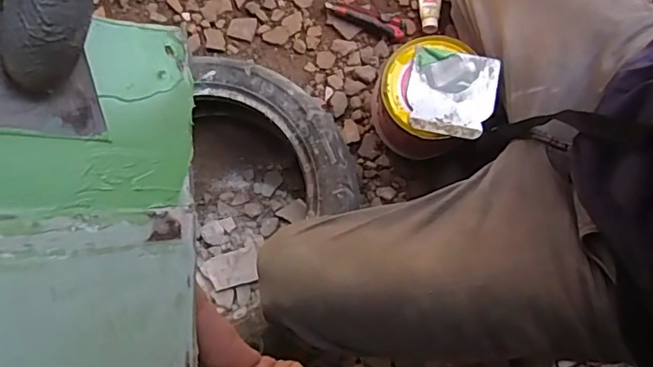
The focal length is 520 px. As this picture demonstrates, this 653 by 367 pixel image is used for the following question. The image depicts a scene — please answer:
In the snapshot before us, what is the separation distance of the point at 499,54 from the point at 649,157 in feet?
1.030

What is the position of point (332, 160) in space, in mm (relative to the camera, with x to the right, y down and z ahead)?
(10, -33, 736)

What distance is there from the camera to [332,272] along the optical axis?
56.0 cm

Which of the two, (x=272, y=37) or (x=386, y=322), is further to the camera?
(x=272, y=37)

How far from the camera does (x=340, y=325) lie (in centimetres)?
54.9

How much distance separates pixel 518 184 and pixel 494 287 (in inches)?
5.00

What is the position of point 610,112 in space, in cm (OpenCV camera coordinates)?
(29.0, -7.2, 52.2)

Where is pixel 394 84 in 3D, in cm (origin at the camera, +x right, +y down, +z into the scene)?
(9.5, -13.8, 71.7)

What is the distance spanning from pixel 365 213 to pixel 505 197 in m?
0.158

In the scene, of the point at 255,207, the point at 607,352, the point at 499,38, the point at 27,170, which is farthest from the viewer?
the point at 255,207

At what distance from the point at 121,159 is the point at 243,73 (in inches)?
23.60

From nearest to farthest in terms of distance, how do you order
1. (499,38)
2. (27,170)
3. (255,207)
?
1. (27,170)
2. (499,38)
3. (255,207)

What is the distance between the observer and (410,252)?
558 mm

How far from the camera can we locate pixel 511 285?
52.2 cm

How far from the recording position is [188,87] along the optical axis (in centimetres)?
21.5

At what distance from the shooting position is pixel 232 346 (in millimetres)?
218

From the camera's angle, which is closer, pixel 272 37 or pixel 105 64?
pixel 105 64

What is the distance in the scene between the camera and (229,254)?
2.734ft

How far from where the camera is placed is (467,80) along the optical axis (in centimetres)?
70.9

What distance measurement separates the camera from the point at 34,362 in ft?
0.557

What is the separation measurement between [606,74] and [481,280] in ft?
0.952

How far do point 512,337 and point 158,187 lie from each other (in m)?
0.428

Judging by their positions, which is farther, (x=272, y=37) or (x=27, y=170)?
(x=272, y=37)
